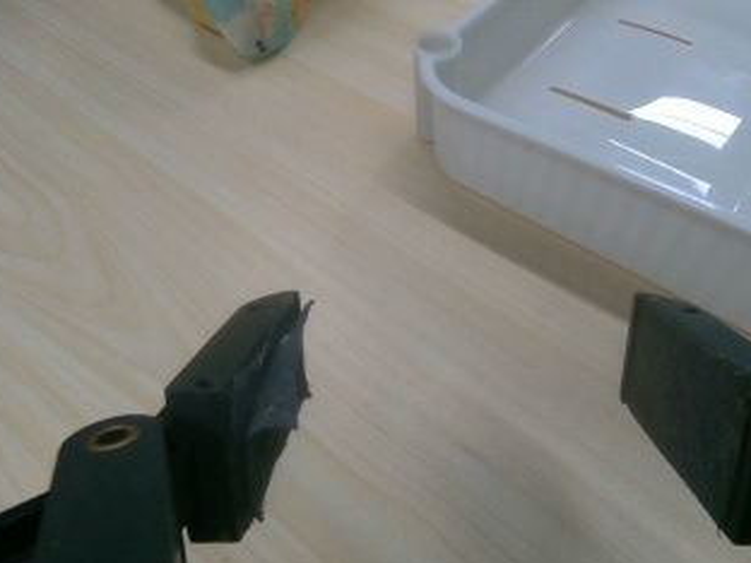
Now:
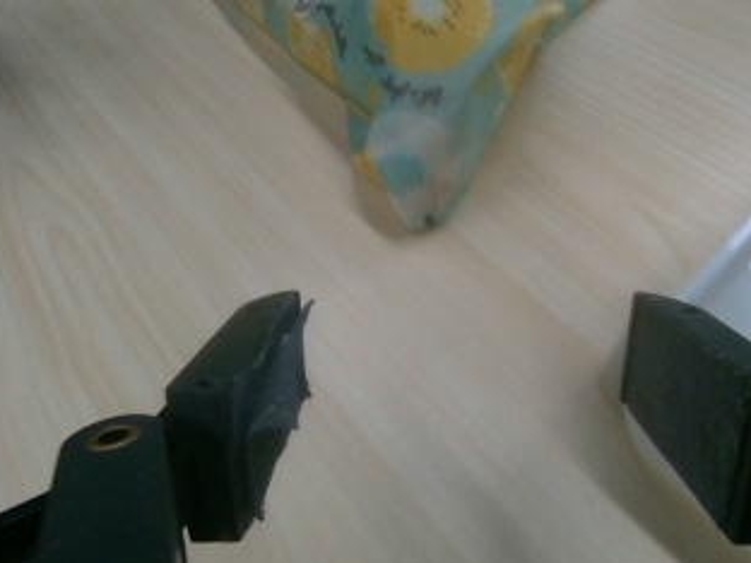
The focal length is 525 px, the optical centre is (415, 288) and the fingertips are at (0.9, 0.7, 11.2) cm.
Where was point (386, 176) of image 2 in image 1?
[210, 6]
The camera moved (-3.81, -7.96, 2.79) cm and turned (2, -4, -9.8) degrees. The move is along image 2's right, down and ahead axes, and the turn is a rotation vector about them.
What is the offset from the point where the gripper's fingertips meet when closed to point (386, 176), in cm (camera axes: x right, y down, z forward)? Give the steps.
Match in image 1: (210, 6)
Lens distortion: small
Corrected for the turn = (210, 6) rotated by (-2, 4, 9.8) degrees = (301, 8)
Shift in y = 8 − 176 = -168 px
Pixels from centre = 8 − 288 = -280 px
Depth = (focal length × move down − pixels from centre × move ahead) ÷ shift = (525 × (-7.96) − (-280) × 2.79) ÷ (-168) = (-4179 − (-781.2)) ÷ (-168) = -3397.8 ÷ (-168) = 20.2 cm
Right of the camera = (x − centre x) × depth ÷ focal length = (386 − 415) × 20.2 ÷ 525 = -1.1 cm
Down from the camera = (y − centre y) × depth ÷ focal length = (176 − 288) × 20.2 ÷ 525 = -4.3 cm
From the fingertips = (right, down, depth) − fingertips = (-1.1, -4.3, 20.2) − (0.9, 0.7, 11.2) = (-2.0, -5.0, 9.0) cm
If I closed now, would that point be between the fingertips? no
